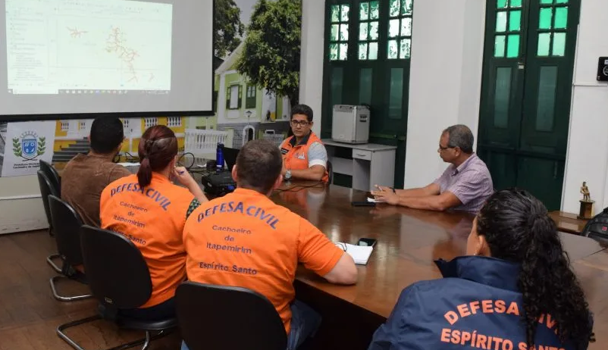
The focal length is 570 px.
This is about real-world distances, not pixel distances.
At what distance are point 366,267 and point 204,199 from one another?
984 mm

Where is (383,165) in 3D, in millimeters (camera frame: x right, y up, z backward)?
(847, 101, -6037)

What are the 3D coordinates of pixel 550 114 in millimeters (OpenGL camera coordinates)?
(2093, 518, -4851)

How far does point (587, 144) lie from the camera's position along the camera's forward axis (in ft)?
14.5

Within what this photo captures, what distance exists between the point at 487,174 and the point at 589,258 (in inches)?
38.6

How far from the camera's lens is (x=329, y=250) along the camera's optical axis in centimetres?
199

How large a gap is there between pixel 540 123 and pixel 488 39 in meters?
0.94

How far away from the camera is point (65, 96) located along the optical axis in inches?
199

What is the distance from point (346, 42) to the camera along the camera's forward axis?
21.3ft

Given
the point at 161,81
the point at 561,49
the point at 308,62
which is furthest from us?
the point at 308,62

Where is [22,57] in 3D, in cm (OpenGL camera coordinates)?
(-239, 100, -478)

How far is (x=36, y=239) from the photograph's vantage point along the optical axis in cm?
495

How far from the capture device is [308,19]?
663 centimetres

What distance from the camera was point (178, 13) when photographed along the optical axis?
5.60 m

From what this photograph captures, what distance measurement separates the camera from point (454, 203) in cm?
325

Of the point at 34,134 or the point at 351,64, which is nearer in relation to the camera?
the point at 34,134

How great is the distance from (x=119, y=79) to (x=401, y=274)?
4.02 meters

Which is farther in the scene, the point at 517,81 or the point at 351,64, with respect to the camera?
the point at 351,64

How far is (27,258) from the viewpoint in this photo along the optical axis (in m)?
4.43

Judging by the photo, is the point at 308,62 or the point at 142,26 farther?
the point at 308,62

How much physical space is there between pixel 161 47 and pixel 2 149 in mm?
1722

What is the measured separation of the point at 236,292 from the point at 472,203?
2.02 meters

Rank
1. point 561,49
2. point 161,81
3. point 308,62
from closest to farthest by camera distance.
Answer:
point 561,49 → point 161,81 → point 308,62
